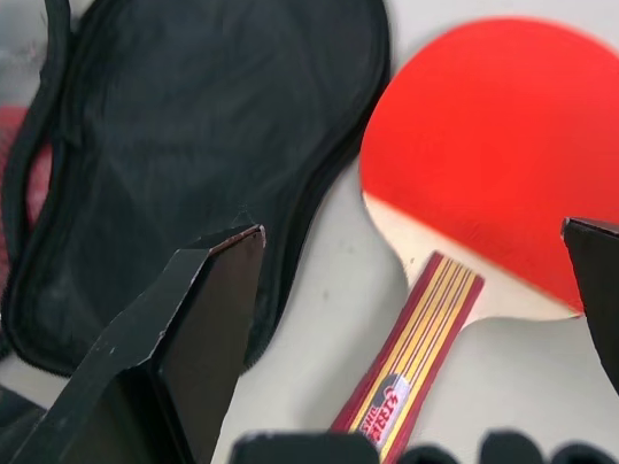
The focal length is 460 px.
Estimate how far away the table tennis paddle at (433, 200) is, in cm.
22.4
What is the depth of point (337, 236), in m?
0.236
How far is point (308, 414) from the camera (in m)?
0.207
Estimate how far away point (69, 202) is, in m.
0.230
